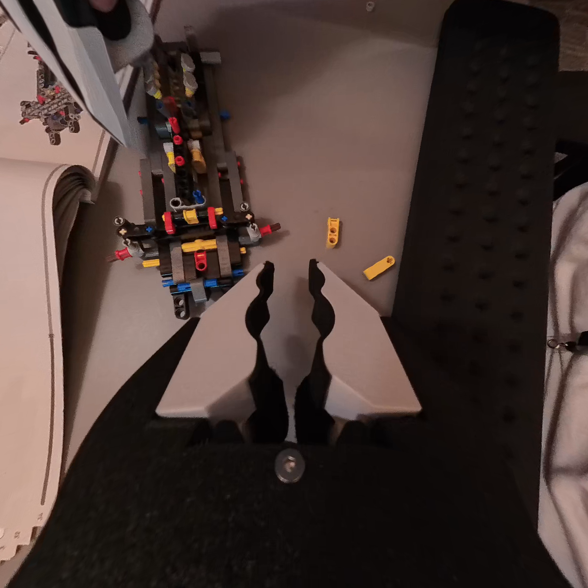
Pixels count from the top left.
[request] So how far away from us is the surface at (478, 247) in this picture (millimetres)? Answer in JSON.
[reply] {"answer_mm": 171}
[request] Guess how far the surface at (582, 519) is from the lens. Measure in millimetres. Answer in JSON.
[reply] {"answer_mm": 147}
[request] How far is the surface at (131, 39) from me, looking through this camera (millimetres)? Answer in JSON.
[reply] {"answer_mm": 149}
